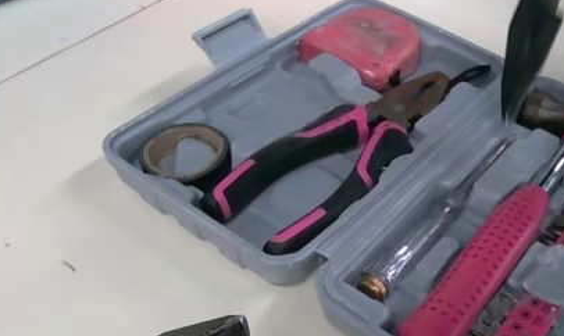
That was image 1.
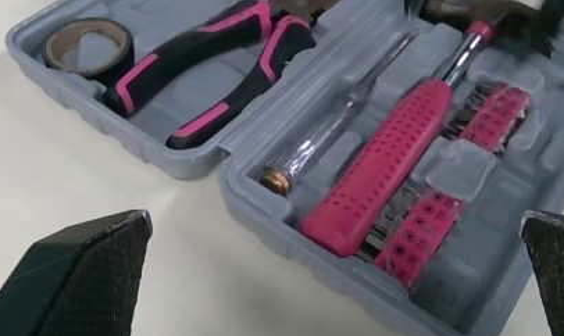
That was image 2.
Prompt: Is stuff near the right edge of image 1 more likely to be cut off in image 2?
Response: no

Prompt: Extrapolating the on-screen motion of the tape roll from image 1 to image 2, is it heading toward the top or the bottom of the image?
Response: the top

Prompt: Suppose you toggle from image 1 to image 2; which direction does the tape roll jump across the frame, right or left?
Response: left

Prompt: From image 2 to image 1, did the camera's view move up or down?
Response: up

